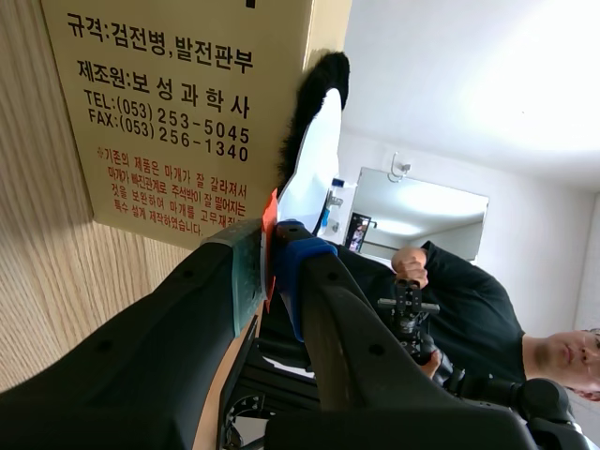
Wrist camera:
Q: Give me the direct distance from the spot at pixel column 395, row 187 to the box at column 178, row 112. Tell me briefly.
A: Looks like 263.4 centimeters.
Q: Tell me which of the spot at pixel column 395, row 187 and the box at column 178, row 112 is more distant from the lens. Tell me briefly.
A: It's the spot at pixel column 395, row 187.
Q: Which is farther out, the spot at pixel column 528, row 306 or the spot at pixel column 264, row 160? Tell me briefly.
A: The spot at pixel column 528, row 306, I'd say.
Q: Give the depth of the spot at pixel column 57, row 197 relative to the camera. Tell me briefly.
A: Roughly 17.0 centimeters from the viewpoint.
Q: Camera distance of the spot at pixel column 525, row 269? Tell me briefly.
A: Its depth is about 240.0 centimeters.
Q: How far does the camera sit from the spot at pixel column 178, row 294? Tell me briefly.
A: It's roughly 7.7 centimeters from the lens.
